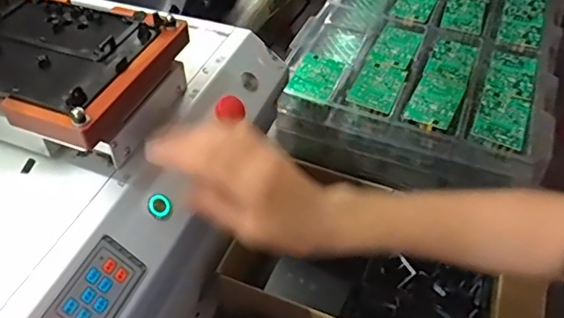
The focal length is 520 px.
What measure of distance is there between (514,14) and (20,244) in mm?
797

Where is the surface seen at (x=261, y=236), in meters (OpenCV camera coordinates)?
(-0.017, 0.060, 0.414)

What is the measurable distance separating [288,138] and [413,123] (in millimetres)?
180

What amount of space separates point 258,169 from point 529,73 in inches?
20.22

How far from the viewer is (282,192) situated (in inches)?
16.35

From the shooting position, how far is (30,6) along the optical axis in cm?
49.0

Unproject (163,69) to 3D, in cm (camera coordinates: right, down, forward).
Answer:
(-10.8, -8.1, 46.7)

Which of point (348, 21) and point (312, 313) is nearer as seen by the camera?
point (312, 313)

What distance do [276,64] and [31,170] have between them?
27.9cm

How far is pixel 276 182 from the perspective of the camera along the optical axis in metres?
0.418

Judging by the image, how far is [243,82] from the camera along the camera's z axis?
540 millimetres

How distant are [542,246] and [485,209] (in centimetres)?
5.5

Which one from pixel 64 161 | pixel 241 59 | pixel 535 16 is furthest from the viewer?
pixel 535 16

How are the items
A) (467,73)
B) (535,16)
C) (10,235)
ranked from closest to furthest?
(10,235), (467,73), (535,16)

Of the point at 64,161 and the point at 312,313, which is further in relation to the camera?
the point at 312,313

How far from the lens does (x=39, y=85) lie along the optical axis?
418 millimetres

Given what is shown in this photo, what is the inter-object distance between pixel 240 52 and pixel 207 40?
0.131 ft

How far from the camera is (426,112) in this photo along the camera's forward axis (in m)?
0.701

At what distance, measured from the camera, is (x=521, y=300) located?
0.633m

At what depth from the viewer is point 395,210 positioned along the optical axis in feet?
1.465

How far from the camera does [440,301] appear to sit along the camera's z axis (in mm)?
667

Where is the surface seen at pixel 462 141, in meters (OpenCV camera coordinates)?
(0.220, -0.022, 0.661)

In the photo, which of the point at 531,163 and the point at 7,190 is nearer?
the point at 7,190
